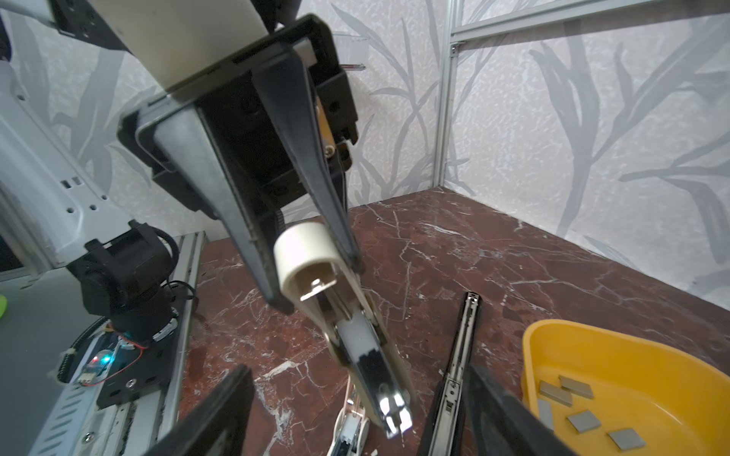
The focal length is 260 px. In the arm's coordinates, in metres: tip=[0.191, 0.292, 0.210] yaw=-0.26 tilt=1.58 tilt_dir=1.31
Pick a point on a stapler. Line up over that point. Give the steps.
Stapler: pixel (300, 253)
Where the gripper would land: below the picture
Offset right in the picture ≈ -0.014 m
Offset up in the picture ≈ 0.006 m
Picture right, in the arm's axes = (cos(yaw), sin(yaw)) = (cos(-0.26), sin(-0.26)) = (0.966, -0.257)
Picture up, in the arm's axes = (-sin(yaw), cos(yaw)) = (0.257, 0.966)
Move = offset right × picture right + offset up × picture up = -0.014 × (0.966, -0.257) + 0.006 × (0.257, 0.966) = (-0.012, 0.009) m
Goal = tip + move = (0.191, 0.292) + (-0.012, 0.009) = (0.179, 0.301) m
Length of the move = √((-0.012)² + 0.009²) = 0.015 m
Already lined up (within 0.02 m)? 0.015 < 0.02, so yes
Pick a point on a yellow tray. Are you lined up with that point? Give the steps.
Yellow tray: pixel (632, 355)
Where the gripper would land: below the picture
Offset right in the picture ≈ 0.275 m
Offset up in the picture ≈ 0.114 m
Picture right, in the arm's axes = (cos(yaw), sin(yaw)) = (cos(-0.26), sin(-0.26)) = (0.966, -0.257)
Picture up, in the arm's axes = (-sin(yaw), cos(yaw)) = (0.257, 0.966)
Move = offset right × picture right + offset up × picture up = 0.275 × (0.966, -0.257) + 0.114 × (0.257, 0.966) = (0.295, 0.039) m
Goal = tip + move = (0.191, 0.292) + (0.295, 0.039) = (0.486, 0.331) m
Length of the move = √(0.295² + 0.039²) = 0.298 m
Lined up (within 0.02 m)? 0.298 ≥ 0.02, so no
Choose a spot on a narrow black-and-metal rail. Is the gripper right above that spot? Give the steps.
Narrow black-and-metal rail: pixel (460, 355)
Where the gripper would land: below the picture
Offset right in the picture ≈ 0.114 m
Offset up in the picture ≈ 0.142 m
Picture right, in the arm's axes = (cos(yaw), sin(yaw)) = (cos(-0.26), sin(-0.26)) = (0.966, -0.257)
Picture up, in the arm's axes = (-sin(yaw), cos(yaw)) = (0.257, 0.966)
Move = offset right × picture right + offset up × picture up = 0.114 × (0.966, -0.257) + 0.142 × (0.257, 0.966) = (0.147, 0.108) m
Goal = tip + move = (0.191, 0.292) + (0.147, 0.108) = (0.338, 0.400) m
Length of the move = √(0.147² + 0.108²) = 0.182 m
Lined up (within 0.02 m)? 0.182 ≥ 0.02, so no
